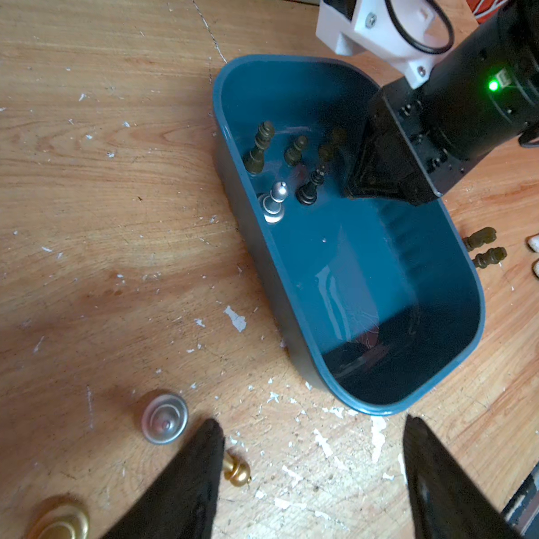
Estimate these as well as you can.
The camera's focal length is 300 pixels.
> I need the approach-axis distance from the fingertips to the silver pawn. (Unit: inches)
~6.4 inches
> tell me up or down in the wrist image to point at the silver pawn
up
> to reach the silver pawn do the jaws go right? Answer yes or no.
no
